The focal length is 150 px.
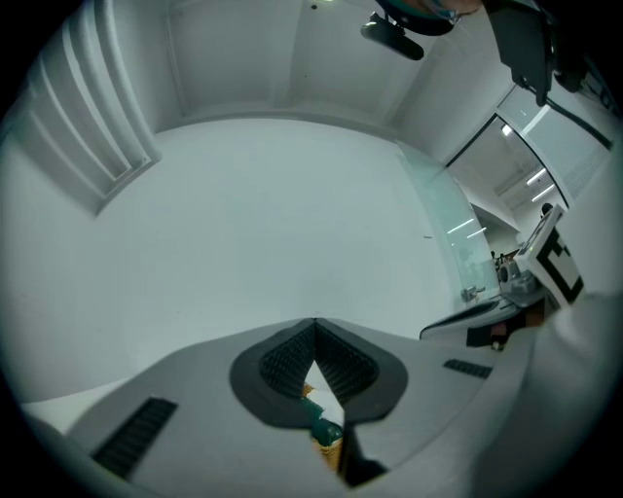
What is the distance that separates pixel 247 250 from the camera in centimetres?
55.8

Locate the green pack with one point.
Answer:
(320, 425)

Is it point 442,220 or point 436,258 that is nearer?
point 436,258

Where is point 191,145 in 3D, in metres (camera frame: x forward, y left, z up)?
(0.730, 0.848, 0.725)

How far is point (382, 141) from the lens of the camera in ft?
3.966

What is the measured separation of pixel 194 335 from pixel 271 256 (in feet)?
1.382

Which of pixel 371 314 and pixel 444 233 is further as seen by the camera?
pixel 444 233

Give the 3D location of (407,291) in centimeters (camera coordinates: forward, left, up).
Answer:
(63.0, -46.8, -21.3)

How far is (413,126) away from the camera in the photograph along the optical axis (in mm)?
1500

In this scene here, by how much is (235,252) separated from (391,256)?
722 mm

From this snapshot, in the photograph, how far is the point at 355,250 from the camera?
65.5cm

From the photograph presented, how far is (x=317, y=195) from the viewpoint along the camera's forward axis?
0.732 m

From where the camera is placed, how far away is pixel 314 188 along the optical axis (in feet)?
2.461

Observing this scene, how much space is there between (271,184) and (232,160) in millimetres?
317

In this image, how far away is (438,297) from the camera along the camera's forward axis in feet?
2.158

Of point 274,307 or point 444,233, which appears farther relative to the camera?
point 444,233

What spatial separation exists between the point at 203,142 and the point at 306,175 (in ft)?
2.613

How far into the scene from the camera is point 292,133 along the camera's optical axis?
0.935 meters
